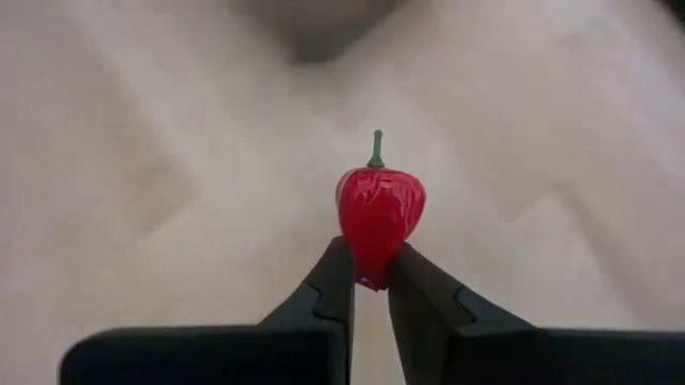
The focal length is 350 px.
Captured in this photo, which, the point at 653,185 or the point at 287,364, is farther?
the point at 653,185

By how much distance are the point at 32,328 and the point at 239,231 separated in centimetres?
14.6

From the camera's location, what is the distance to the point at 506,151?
213mm

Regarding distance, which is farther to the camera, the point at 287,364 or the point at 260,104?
the point at 260,104

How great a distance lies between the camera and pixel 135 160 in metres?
0.219

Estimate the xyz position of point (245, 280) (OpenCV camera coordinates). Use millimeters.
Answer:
(-61, 53, 215)

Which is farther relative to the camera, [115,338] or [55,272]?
[55,272]

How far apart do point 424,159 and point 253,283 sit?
0.431 ft

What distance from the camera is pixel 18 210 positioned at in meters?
0.220

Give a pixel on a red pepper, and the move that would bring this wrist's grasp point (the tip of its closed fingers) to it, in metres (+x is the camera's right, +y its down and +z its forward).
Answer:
(379, 218), offset (0.000, -0.011, -0.002)

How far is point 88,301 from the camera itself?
0.712 ft

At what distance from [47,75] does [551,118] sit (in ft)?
1.061

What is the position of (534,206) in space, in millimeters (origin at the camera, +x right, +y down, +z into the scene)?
(117, 7, 211)

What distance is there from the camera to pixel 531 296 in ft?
0.685

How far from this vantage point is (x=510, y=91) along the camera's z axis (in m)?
0.214

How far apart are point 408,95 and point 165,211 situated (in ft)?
0.556

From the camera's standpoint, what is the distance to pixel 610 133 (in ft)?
0.691

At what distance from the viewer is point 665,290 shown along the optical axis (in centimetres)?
20.5
